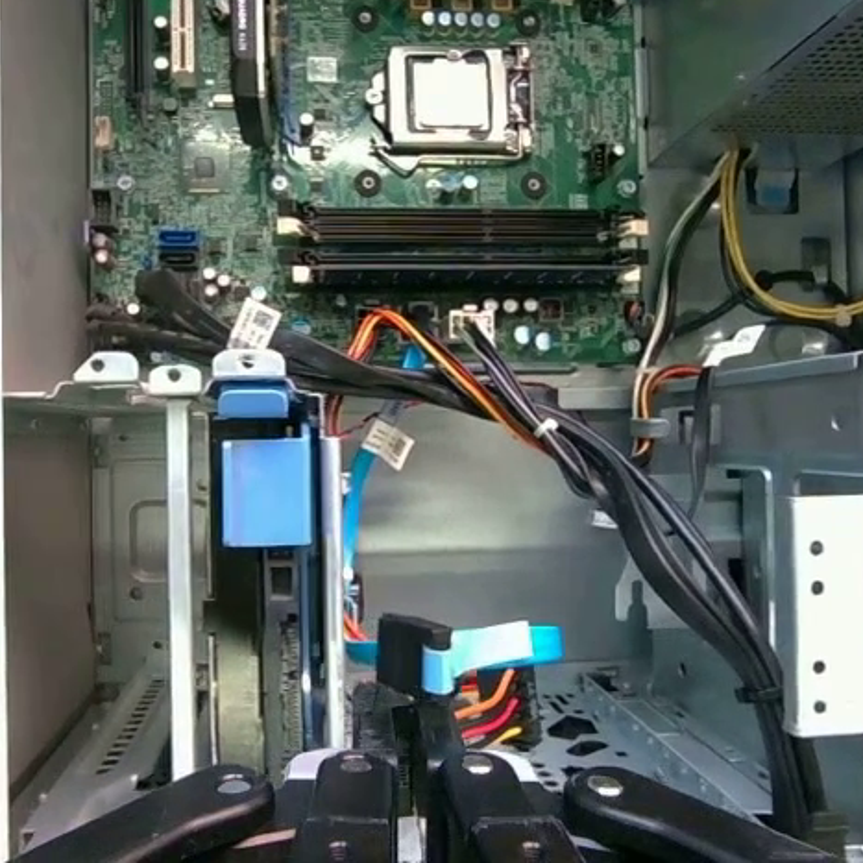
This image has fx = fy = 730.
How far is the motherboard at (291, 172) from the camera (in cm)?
32.7
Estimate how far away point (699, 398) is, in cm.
26.9
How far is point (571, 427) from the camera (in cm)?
27.6
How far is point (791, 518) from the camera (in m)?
0.184
